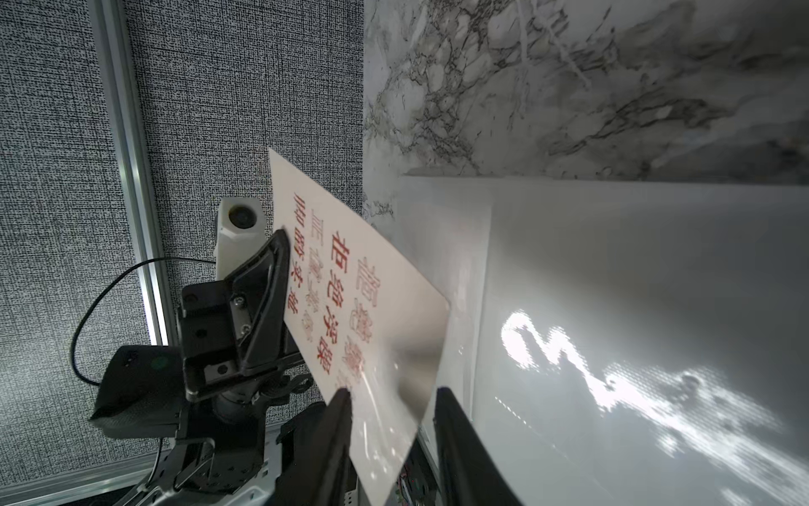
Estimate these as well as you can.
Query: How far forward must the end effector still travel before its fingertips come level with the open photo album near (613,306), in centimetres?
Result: roughly 2.8 cm
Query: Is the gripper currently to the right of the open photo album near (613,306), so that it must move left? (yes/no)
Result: no
